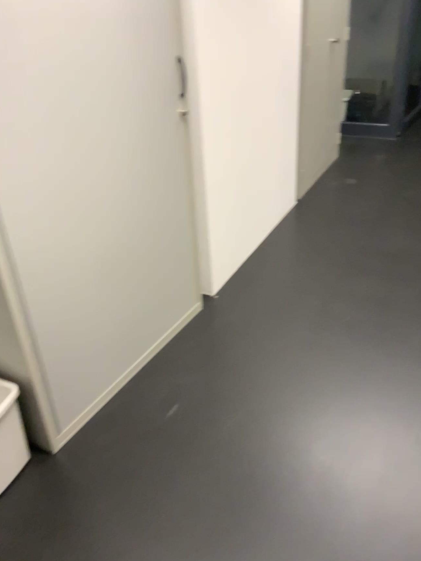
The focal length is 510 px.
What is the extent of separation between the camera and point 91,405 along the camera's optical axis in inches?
77.5

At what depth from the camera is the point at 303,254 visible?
2.96 meters

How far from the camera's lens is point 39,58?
1.40m

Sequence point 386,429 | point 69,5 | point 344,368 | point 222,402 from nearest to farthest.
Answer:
point 69,5 → point 386,429 → point 222,402 → point 344,368

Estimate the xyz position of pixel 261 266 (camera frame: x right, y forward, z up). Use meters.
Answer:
(0.29, 2.87, 0.08)

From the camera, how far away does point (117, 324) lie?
2010 millimetres

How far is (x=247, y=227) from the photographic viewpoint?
119 inches

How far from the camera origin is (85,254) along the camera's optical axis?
5.73ft

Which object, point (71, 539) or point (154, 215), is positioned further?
point (154, 215)

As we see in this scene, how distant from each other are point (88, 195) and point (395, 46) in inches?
148

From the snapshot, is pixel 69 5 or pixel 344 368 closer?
pixel 69 5

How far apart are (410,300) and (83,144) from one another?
171cm

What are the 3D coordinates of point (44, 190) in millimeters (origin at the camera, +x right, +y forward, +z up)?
(-490, 1520, 266)

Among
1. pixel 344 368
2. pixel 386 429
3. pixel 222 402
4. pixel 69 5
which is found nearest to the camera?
pixel 69 5

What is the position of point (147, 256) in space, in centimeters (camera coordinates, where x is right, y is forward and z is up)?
(-26, 208, 10)

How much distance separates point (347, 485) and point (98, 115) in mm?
1415

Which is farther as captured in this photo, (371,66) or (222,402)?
(371,66)

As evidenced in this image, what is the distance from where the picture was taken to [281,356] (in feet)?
7.21

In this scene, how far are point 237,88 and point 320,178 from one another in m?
1.63

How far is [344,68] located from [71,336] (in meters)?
3.87

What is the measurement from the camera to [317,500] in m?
1.59

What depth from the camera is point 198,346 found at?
7.49 ft

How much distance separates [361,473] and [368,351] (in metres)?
0.64
